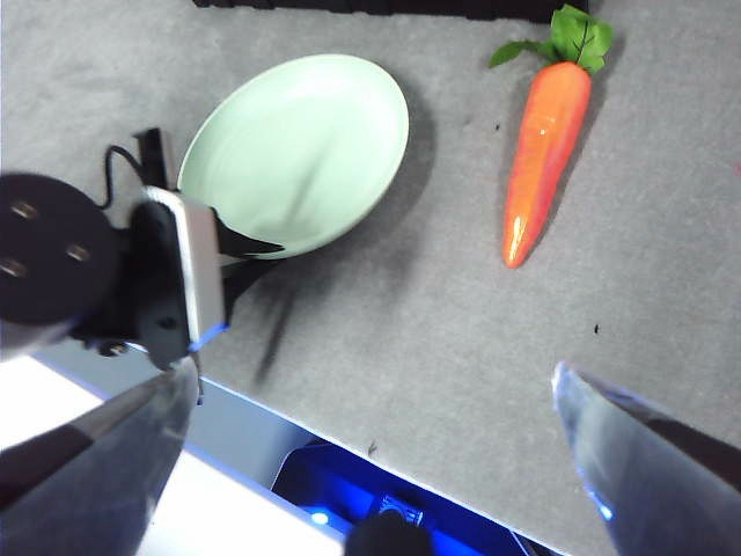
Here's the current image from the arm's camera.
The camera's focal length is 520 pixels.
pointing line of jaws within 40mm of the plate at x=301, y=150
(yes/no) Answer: no
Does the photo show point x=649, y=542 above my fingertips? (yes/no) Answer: No.
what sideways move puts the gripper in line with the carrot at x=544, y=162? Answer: Looks like 108mm right.
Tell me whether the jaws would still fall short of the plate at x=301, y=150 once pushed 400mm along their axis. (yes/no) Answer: no
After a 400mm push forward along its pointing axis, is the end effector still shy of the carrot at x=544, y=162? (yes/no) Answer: no
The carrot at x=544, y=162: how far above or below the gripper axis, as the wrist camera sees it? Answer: Move 18mm up.
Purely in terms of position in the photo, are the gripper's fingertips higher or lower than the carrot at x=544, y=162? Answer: The gripper's fingertips are lower in the photo.
